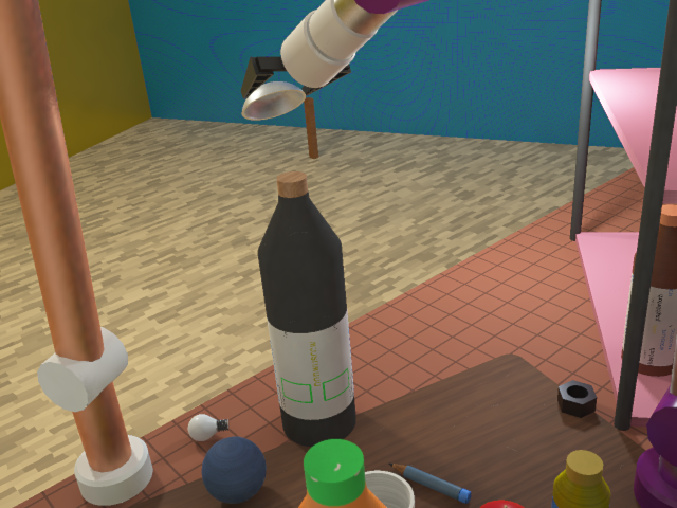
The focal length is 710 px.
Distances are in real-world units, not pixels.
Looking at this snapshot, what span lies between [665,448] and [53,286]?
57.4cm

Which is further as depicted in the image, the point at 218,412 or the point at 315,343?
the point at 218,412

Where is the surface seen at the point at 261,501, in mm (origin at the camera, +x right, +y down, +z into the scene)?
(-80, 258, 743)

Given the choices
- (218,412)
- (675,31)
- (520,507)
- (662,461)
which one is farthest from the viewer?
(218,412)

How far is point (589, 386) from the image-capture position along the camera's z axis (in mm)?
833

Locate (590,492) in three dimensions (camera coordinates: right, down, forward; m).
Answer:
(0.216, 0.204, 0.609)

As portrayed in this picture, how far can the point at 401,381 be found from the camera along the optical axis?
35.66 inches

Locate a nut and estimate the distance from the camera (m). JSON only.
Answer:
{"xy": [577, 399], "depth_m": 0.815}

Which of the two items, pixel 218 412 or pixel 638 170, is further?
pixel 218 412

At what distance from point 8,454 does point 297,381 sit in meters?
1.38

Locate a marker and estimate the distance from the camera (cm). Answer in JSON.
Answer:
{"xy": [434, 483], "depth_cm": 73.2}

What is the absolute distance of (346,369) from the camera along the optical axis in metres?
0.79

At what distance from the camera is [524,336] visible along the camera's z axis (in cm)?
97.3

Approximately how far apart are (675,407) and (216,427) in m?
0.49

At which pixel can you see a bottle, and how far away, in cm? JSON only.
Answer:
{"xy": [307, 318], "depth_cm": 72.8}

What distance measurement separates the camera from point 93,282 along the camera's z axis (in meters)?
2.62

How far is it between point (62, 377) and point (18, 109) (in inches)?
10.33

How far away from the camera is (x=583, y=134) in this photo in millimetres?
1119

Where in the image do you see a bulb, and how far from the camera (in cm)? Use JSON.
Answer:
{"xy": [205, 427], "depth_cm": 82.0}

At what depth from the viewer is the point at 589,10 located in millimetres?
1037

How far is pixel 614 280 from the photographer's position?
105.7 cm
